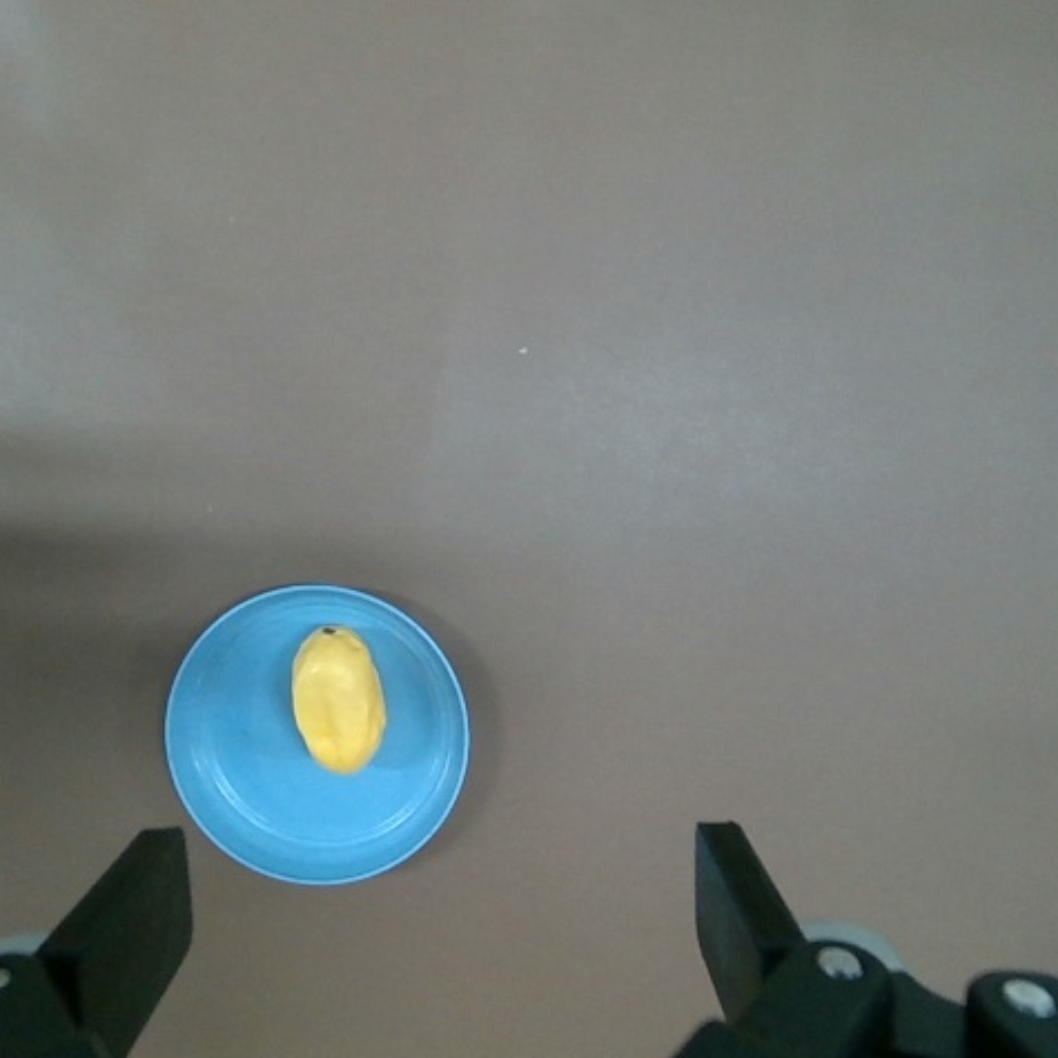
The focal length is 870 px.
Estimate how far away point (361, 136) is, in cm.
55.4
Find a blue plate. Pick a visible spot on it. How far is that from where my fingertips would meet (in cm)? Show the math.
Where the fingertips would meet: pixel (443, 840), depth ≈ 16.4 cm
Blue plate: pixel (299, 823), depth ≈ 57.2 cm
Forward = object depth - fingertip depth = 57.2 - 16.4 = 40.8 cm
Right of the fingertips ≈ -12.3 cm
Down from the fingertips ≈ 13.7 cm
Straight-line distance = √(forward² + right² + down²) = √(40.8² + (-12.3)² + 13.7²) = 44.8 cm
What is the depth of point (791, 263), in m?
0.554
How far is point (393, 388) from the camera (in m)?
0.562
